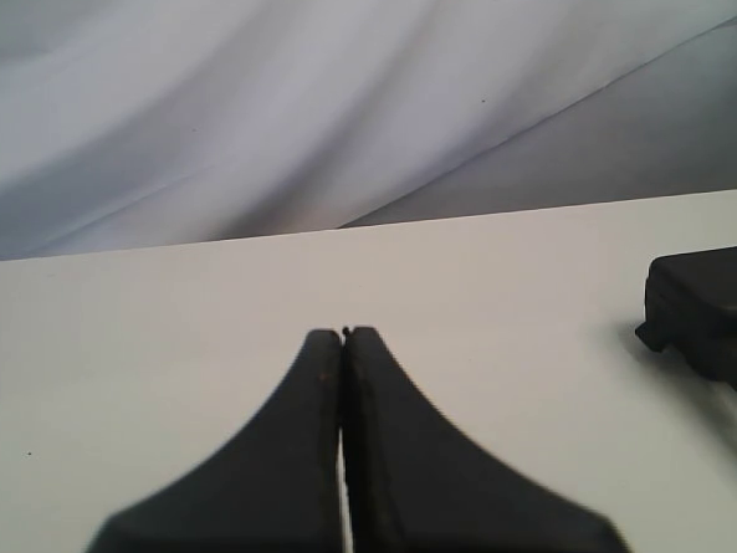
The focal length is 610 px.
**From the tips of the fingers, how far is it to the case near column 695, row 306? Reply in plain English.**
I estimate 36.5cm.

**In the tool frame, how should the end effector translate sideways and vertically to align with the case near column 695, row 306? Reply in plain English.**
Go 23.1cm right and 11.3cm down.

